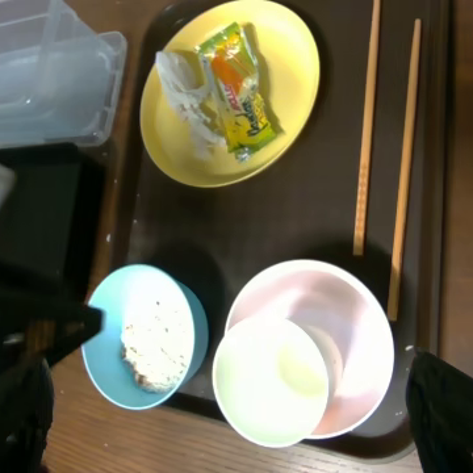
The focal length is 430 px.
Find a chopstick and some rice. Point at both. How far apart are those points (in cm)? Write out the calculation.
Chopstick: pixel (415, 38), depth ≈ 33.3 cm
Rice: pixel (159, 323), depth ≈ 39.0 cm
Difference across the image ≈ 31.5 cm
Depth difference = 39.0 - 33.3 = 5.7 cm
Straight-line distance = √(difference across the image² + depth difference²) = √(31.5² + 5.7²) = 32.0 cm
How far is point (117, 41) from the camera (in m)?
0.490
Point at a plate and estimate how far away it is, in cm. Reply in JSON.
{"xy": [279, 32], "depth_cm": 38.5}
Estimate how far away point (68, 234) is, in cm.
43.3
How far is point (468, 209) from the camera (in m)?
0.301
